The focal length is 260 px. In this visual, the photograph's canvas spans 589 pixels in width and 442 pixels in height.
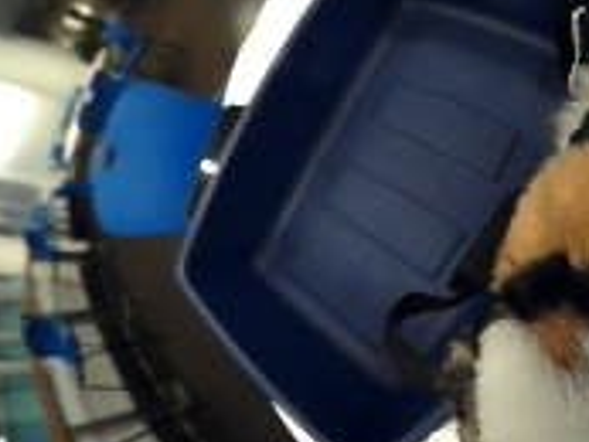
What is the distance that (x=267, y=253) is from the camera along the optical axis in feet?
1.025

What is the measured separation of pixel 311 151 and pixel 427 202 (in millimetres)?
133

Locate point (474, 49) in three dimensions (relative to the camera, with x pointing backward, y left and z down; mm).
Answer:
(-195, -181, -165)

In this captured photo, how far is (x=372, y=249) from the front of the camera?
245mm

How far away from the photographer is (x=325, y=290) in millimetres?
268

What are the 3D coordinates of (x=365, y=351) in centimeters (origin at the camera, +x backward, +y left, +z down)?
(-23.6, -6.8, 12.6)

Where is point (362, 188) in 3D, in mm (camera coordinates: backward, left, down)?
(-256, -68, -32)

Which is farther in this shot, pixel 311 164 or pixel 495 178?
pixel 311 164

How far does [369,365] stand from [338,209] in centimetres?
15.7

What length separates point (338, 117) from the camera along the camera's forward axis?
275 millimetres

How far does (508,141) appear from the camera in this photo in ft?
0.592

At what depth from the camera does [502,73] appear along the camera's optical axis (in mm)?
181

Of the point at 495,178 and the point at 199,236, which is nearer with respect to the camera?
the point at 495,178

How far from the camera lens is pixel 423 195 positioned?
223 millimetres

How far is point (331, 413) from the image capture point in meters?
0.178

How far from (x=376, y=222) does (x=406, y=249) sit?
0.126ft

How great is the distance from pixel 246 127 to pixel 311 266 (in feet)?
0.512

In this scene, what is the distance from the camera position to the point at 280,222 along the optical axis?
0.998ft

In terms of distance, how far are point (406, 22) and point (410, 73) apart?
0.074m

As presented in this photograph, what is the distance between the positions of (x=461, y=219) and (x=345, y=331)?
0.150 meters
